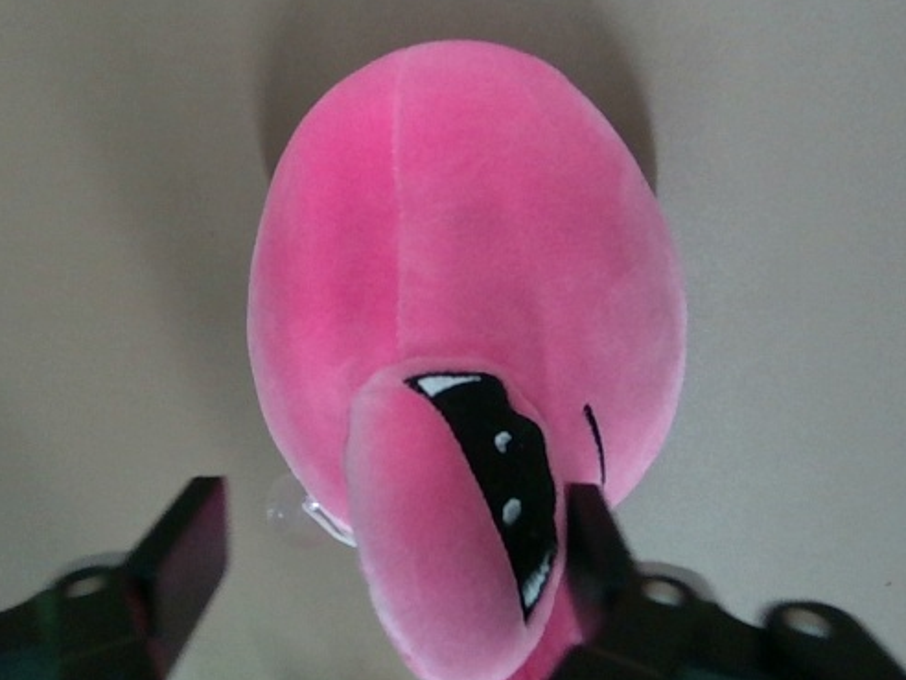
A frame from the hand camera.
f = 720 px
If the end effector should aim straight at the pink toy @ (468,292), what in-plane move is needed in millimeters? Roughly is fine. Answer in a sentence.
Lining up the fingers on the pink toy @ (468,292) means moving them 17 mm right and 56 mm up.
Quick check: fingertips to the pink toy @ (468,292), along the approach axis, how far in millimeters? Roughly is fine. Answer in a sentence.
Along the gripper's pointing direction, the pink toy @ (468,292) lies ahead of the fingertips by 7 mm.
